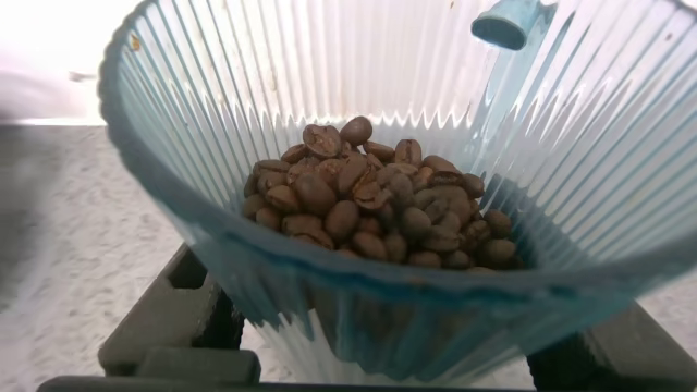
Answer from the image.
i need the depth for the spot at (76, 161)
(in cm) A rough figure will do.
25 cm.
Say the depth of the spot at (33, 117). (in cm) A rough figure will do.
26 cm.
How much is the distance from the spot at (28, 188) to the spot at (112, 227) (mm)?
70 mm.
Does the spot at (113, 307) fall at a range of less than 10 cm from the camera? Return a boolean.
False
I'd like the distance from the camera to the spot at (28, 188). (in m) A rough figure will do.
0.23 m.
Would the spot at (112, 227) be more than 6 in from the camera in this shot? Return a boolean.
True
